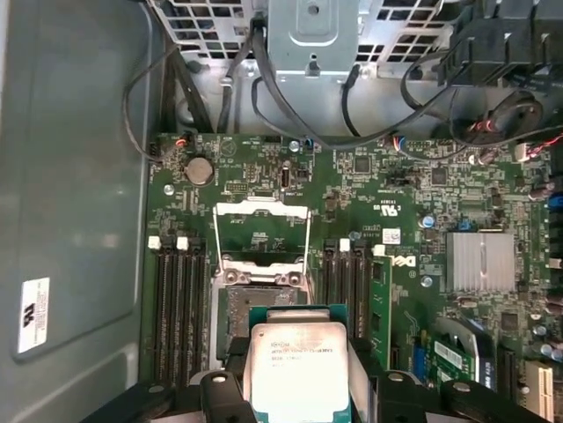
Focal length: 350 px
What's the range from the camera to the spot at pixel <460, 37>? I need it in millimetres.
Roughly 198 mm from the viewpoint.
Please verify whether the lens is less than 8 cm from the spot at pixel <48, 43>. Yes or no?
No.
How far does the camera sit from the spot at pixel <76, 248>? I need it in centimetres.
It's roughly 18.4 cm from the lens.
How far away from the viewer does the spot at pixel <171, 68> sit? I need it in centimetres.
That's 28.5 cm.
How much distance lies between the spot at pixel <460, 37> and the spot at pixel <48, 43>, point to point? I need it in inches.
Approximately 8.4 in.
